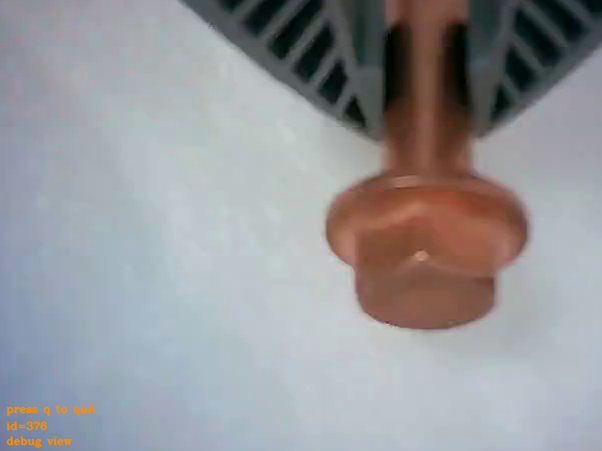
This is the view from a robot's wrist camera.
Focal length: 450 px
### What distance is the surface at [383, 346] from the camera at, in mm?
It's 154 mm away.

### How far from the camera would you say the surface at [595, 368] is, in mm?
The depth is 144 mm.

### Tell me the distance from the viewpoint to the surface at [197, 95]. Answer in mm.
That's 137 mm.

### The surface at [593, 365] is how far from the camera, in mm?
143 mm.

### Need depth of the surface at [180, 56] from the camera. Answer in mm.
Roughly 134 mm from the viewpoint.

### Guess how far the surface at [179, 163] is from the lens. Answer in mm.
It's roughly 145 mm from the lens.

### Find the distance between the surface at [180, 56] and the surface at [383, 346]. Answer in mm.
Straight line: 112 mm.

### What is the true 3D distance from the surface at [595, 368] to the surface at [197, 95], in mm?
~151 mm

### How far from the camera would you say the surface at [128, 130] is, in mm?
Maybe 144 mm.

